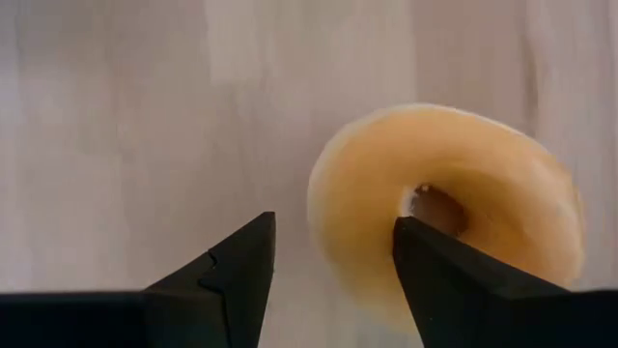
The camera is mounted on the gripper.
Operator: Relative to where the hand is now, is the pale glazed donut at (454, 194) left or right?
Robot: right
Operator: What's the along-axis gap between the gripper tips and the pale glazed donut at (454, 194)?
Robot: 0.6cm
